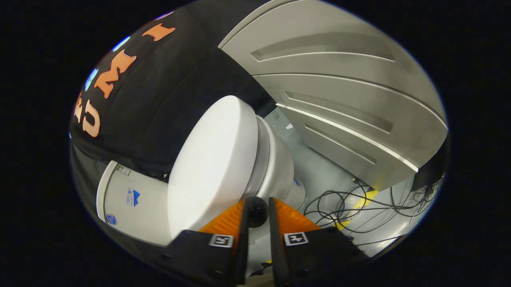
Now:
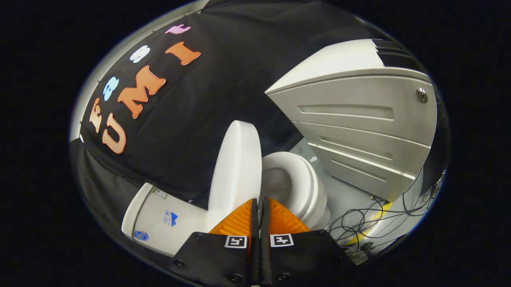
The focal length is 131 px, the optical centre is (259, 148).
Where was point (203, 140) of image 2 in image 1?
[170, 109]
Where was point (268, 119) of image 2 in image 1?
[241, 83]
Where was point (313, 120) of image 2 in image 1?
[274, 70]
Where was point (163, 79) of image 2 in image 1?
[134, 57]
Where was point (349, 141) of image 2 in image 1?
[324, 98]
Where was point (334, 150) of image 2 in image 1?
[308, 112]
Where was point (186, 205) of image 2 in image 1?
[148, 181]
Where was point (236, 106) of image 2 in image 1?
[207, 70]
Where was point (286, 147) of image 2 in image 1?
[260, 114]
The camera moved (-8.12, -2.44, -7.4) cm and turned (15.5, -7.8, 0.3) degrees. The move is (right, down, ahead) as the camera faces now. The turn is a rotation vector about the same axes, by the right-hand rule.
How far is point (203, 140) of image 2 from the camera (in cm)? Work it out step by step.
Same point in image 1: (170, 109)
Lens distortion: too large to triangulate
Depth ≈ 89.7 cm
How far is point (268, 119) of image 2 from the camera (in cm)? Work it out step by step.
Same point in image 1: (241, 83)
Lens distortion: too large to triangulate
Depth ≈ 100.9 cm
